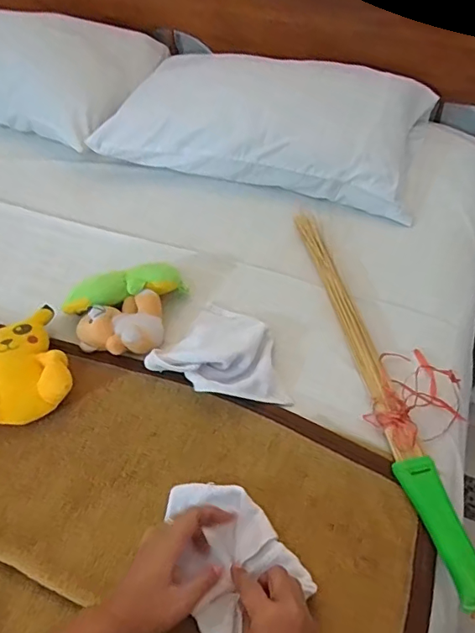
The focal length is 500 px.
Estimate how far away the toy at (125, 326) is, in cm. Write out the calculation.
Edges: (76, 326), (164, 327)
Actual size ≈ 12.7 cm
Size in pixels = √((164 - 76)² + (327 - 326)²) = 88 px
Distance = focal length · actual size / size in pixels = 500 · 12.7 / 88 = 72.2 cm
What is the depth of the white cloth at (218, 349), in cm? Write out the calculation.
Edges: (144, 360), (278, 382)
Actual size ≈ 18.8 cm
Size in pixels = √((278 - 144)² + (382 - 360)²) = 136 px
Distance = focal length · actual size / size in pixels = 500 · 18.8 / 136 = 69.1 cm
